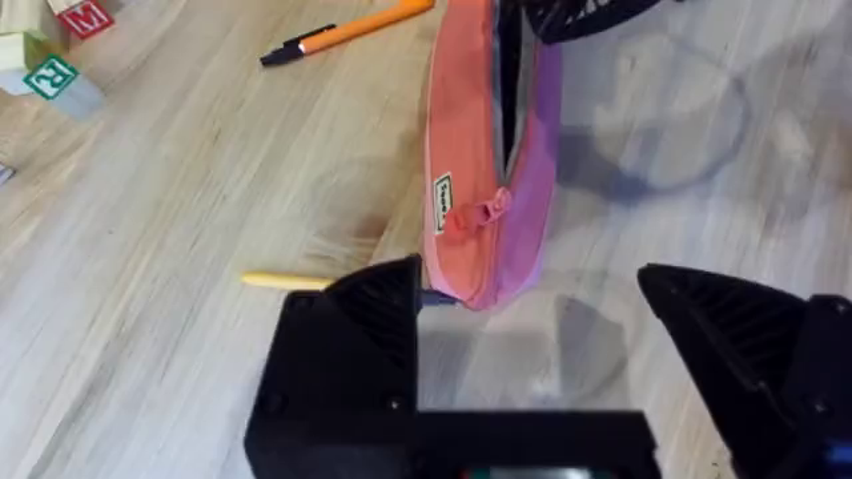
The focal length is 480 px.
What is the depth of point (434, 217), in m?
0.302
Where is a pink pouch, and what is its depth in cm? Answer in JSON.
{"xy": [482, 160], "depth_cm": 26.1}
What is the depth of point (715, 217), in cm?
34.8
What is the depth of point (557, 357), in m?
0.323
